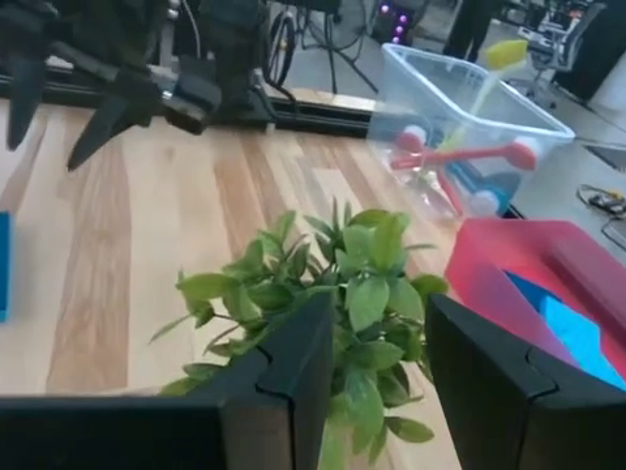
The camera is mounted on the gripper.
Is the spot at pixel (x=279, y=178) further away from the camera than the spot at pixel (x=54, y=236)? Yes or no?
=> Yes.
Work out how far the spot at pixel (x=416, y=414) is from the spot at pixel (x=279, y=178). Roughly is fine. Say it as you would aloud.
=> Thirty-three centimetres.
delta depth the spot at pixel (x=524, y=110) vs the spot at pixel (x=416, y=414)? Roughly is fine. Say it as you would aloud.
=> Twenty-four centimetres.
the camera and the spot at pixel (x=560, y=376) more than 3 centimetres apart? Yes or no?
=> Yes.
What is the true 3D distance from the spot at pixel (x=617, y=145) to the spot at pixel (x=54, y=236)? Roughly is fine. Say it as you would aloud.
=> Five hundred twenty-four centimetres.
